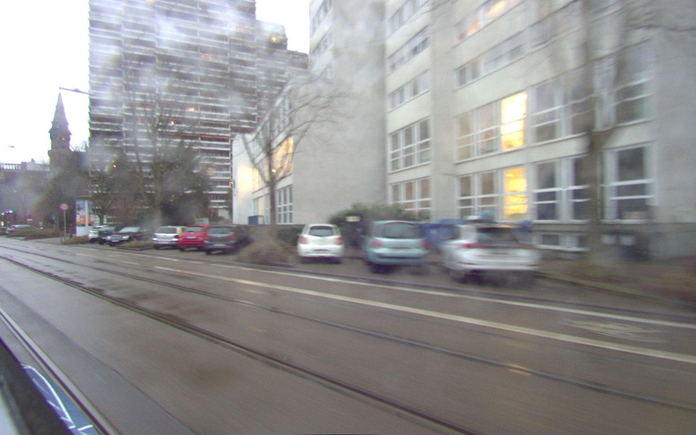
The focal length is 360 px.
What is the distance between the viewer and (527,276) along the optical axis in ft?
25.7

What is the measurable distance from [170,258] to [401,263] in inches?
491

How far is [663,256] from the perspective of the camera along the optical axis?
13.1 meters

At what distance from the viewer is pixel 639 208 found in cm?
1253

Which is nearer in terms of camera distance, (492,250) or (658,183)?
(492,250)

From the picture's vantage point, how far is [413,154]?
24409 millimetres

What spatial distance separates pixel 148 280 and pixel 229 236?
26.0ft

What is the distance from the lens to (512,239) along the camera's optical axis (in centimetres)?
806

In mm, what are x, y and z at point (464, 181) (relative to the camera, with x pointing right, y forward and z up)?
(7833, 23226, 2193)

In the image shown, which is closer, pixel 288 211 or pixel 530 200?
pixel 530 200

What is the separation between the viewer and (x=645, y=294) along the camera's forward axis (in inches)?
266

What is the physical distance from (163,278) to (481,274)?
8.28 metres

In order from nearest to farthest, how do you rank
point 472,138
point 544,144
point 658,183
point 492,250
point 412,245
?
1. point 492,250
2. point 412,245
3. point 658,183
4. point 544,144
5. point 472,138

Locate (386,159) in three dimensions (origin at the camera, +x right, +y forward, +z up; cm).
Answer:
(332, 2753, 422)

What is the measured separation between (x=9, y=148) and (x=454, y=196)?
25.1m

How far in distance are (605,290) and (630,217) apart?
6561mm

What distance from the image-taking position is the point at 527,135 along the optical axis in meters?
18.0

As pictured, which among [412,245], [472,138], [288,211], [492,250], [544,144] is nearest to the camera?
[492,250]

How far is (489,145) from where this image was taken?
20.9 meters

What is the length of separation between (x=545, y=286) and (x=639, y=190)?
29.2 feet

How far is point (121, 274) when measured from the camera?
11097mm

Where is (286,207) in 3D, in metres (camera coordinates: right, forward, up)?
(-4.36, 28.10, 0.66)

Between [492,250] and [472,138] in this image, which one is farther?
[472,138]
